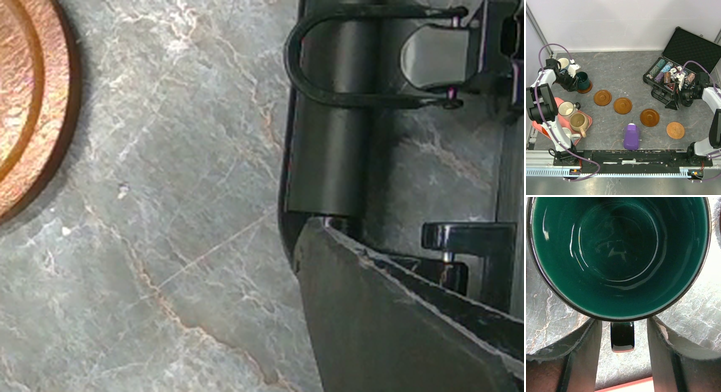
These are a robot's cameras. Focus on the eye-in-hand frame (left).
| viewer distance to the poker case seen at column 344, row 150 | 21cm |
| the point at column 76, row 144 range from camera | 25cm |
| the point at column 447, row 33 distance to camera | 20cm |
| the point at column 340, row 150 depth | 21cm |
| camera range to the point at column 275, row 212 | 24cm |
